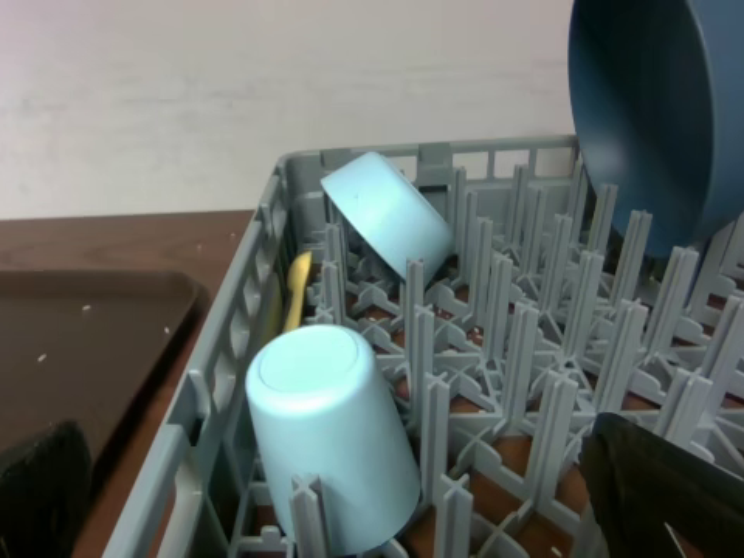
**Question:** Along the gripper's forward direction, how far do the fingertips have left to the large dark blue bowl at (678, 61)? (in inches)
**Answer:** Around 11.5 inches.

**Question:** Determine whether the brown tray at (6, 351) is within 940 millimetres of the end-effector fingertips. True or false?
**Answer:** True.

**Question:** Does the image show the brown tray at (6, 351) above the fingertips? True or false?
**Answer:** True.

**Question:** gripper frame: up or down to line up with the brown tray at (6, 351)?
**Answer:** Down.

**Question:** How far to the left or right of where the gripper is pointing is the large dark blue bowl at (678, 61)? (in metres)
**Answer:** 0.232 metres right.

